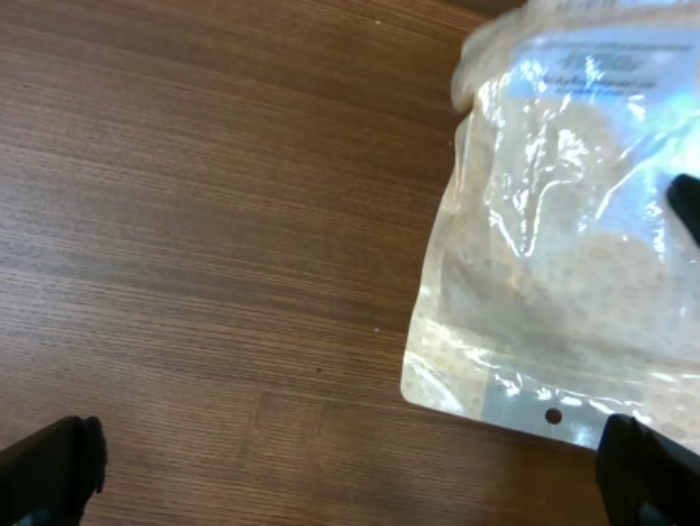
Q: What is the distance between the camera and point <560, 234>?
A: It's roughly 220 millimetres from the lens.
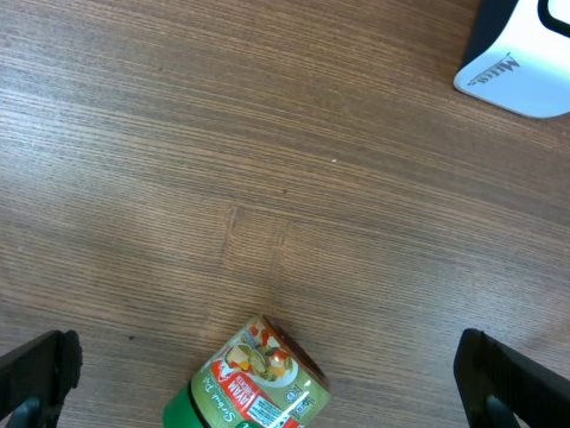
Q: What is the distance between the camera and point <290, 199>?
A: It's roughly 272 millimetres from the lens.
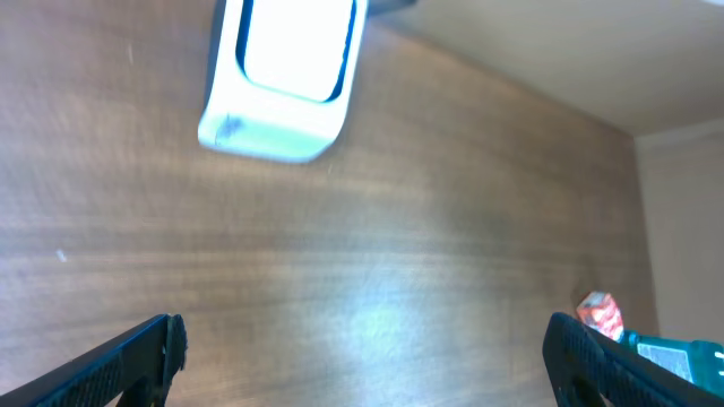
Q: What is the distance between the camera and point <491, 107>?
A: It's roughly 464 millimetres from the lens.
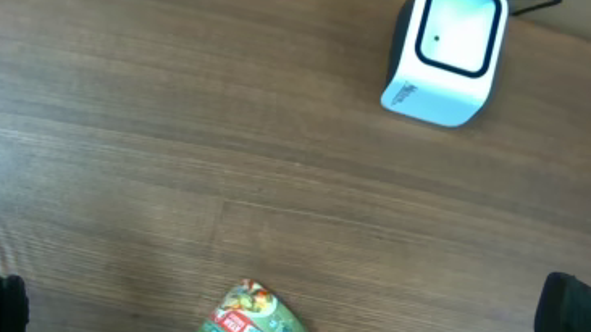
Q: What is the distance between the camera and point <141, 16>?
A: It's roughly 489 millimetres from the lens.
